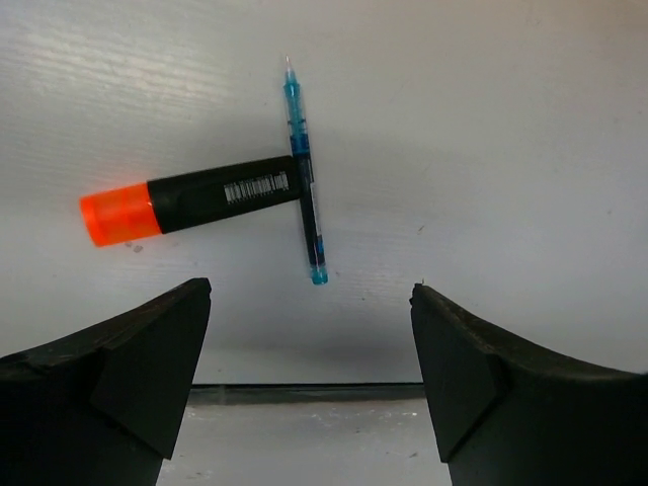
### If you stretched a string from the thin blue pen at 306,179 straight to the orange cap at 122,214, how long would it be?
Approx. 9.2 cm

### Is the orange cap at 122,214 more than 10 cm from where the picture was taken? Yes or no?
Yes

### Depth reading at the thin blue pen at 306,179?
Approx. 21.3 cm

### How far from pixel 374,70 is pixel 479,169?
Approx. 8.9 cm

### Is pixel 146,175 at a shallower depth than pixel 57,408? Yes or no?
No

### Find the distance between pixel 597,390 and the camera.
Approx. 4.8 cm

